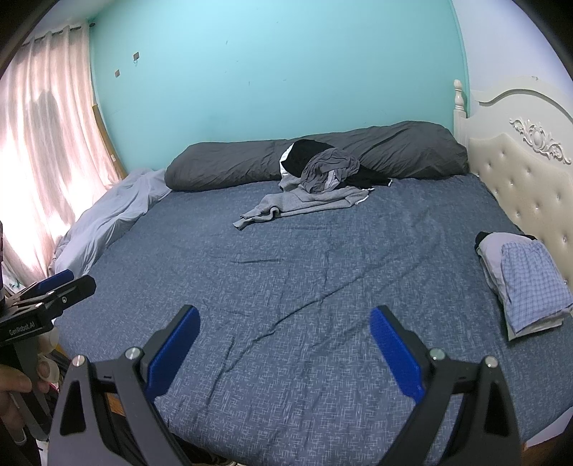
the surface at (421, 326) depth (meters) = 0.426
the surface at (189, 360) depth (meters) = 0.463
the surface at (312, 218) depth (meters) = 0.857
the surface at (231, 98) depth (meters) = 1.167
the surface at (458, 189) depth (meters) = 0.802
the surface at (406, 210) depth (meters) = 0.781
